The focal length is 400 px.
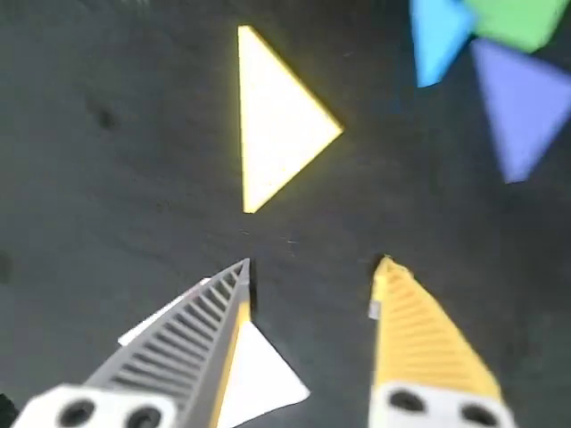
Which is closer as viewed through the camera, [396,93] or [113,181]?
[396,93]

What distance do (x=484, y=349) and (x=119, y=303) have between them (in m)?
0.238

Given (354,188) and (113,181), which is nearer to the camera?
(354,188)

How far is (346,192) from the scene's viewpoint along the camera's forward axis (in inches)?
8.67

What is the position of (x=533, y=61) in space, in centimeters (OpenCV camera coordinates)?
(10.9, -6.2, 17.2)

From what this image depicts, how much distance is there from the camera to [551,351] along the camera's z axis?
0.721 ft

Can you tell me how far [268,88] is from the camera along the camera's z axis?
213 mm

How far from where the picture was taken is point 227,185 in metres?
0.238

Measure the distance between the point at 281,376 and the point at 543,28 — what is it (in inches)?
9.51

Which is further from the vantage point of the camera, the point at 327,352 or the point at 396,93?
the point at 327,352

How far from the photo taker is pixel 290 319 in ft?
0.847

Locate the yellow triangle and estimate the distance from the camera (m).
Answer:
[277,120], 0.217 m

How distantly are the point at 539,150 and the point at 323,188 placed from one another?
10.3 centimetres

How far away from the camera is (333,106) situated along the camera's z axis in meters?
0.207

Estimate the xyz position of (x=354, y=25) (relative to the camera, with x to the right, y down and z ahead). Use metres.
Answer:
(0.037, -0.087, 0.193)

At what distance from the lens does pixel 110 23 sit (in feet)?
0.730

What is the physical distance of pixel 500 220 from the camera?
0.668 ft

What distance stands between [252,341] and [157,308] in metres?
0.071
